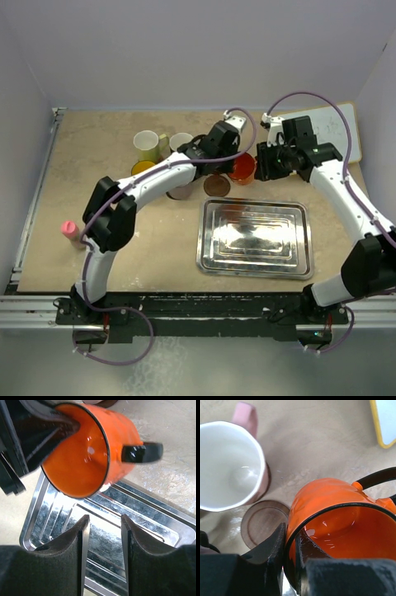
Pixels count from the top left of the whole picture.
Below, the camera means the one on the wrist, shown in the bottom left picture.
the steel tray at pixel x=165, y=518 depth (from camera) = 29.9 centimeters
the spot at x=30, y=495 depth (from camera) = 36.5 centimeters
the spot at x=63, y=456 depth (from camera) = 19.0 centimeters
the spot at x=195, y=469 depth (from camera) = 27.0 centimeters
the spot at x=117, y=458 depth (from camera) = 13.5 centimeters
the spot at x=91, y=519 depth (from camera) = 33.9 centimeters
